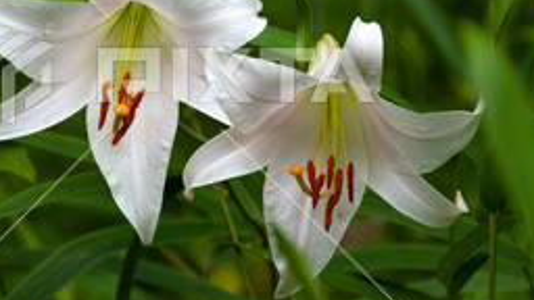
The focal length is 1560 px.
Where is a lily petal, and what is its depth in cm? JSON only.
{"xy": [299, 203], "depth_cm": 65.8}
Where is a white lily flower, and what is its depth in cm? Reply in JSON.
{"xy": [113, 67], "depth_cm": 69.2}
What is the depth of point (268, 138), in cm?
66.3
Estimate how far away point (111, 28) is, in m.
0.70
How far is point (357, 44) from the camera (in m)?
0.62
